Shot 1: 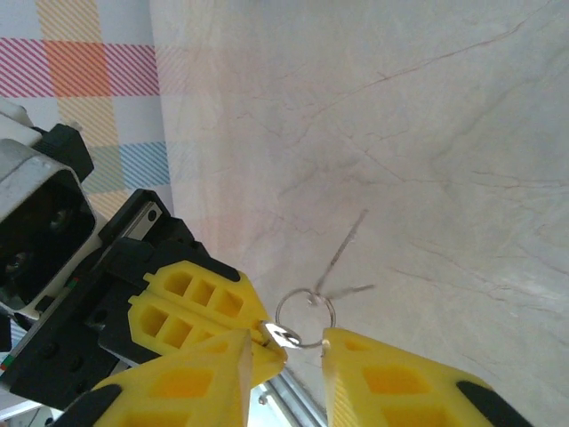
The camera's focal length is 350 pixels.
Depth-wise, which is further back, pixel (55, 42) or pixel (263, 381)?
Pixel (55, 42) is further.
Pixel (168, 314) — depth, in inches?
Pixel (168, 314) sits about 5.5 inches away.
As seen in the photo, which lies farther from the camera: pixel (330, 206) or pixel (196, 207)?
Pixel (196, 207), by depth.
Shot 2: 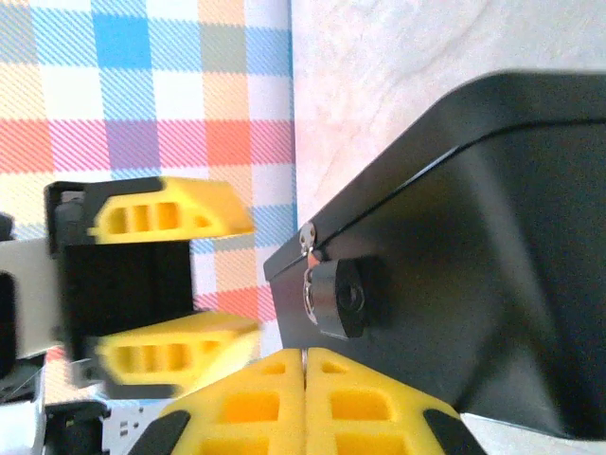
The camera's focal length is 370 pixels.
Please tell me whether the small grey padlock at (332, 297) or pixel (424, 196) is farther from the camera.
It's the small grey padlock at (332, 297).
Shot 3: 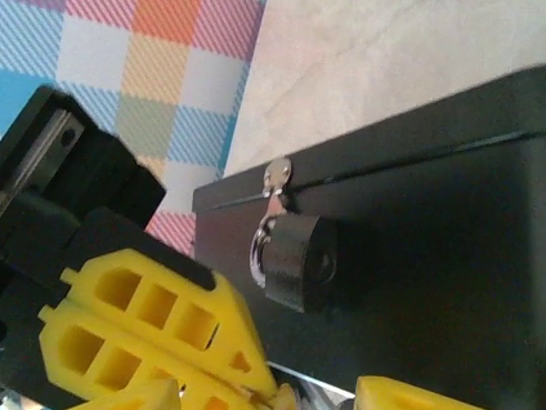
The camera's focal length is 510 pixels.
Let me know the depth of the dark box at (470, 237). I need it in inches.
That's 4.8 inches.
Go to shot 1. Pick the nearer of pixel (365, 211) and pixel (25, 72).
Pixel (365, 211) is nearer.
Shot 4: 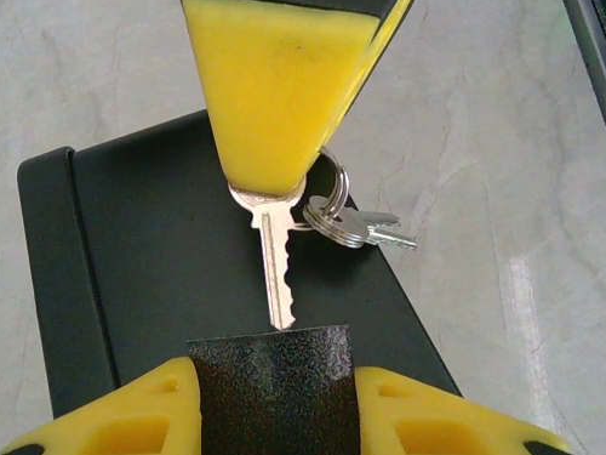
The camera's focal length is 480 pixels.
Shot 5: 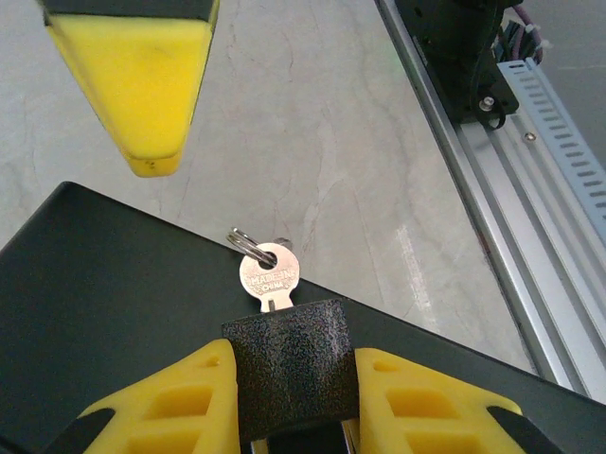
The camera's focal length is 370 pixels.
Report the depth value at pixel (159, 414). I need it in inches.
Close to 2.7 inches.
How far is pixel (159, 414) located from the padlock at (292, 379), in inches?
Looks like 1.1 inches.
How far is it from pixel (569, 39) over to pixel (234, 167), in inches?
Estimated: 15.8 inches.
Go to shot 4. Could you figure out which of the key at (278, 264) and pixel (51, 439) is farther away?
the key at (278, 264)
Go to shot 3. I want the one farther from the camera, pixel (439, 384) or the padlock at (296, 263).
My answer is the padlock at (296, 263).
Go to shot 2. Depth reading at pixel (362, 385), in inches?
Somewhere near 2.8 inches.
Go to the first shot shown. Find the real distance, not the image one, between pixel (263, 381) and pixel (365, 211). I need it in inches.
I get 4.2 inches.
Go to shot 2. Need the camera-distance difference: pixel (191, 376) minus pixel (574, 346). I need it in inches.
2.4 inches more distance.
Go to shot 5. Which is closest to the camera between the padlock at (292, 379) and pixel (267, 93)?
The padlock at (292, 379) is closer to the camera.
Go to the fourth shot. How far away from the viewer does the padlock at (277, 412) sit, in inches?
Around 3.3 inches.
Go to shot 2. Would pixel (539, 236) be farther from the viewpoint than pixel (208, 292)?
No
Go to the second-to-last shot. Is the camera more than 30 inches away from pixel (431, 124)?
No
